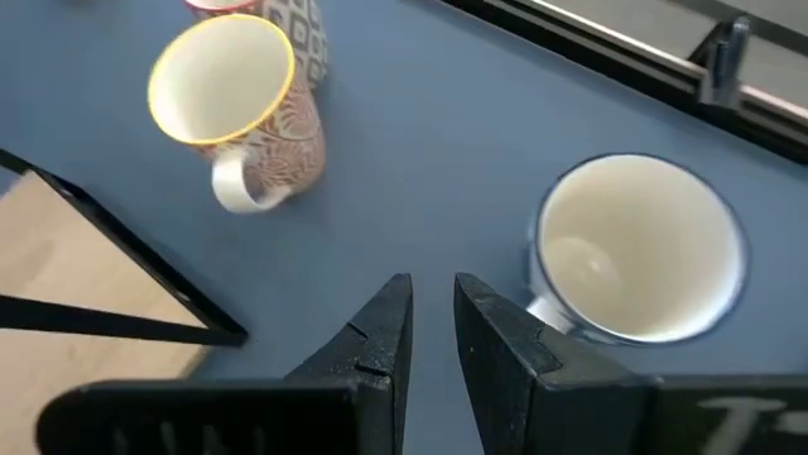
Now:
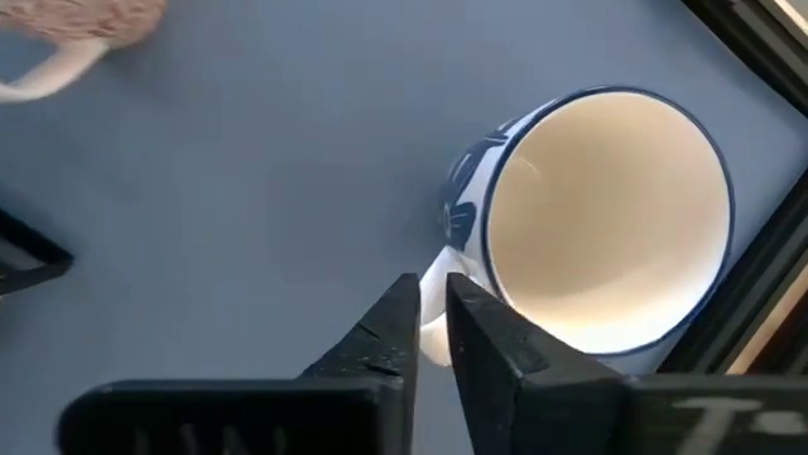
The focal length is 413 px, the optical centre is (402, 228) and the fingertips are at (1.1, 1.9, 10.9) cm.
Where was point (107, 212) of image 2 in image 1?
[276, 301]
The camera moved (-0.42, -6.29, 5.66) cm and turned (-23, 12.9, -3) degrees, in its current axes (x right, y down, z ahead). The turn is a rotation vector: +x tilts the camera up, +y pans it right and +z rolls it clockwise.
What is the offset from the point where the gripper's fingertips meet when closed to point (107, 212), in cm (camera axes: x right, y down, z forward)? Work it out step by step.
Match in image 1: (276, 301)
Lens distortion: small
Without the rotation = (276, 301) rotated by (23, -12.9, 3) degrees = (161, 121)
Parallax in y = 121 - 212 = -91 px
Pixels from centre = 121 - 228 = -107 px
Depth = (focal length * move down - pixels from centre * move ahead) / parallax = (413 * (-6.29) - (-107) * 5.66) / (-91) = (-2597.77 - (-605.62)) / (-91) = -1992.15 / (-91) = 21.9 cm
Right of the camera ~ -15.8 cm
Down from the camera ~ -0.9 cm
Offset = (right, down, depth) - fingertips = (-15.8, -0.9, 21.9) - (1.1, 1.9, 10.9) = (-16.9, -2.8, 11.0) cm
If I closed now, would that point be between the fingertips? no
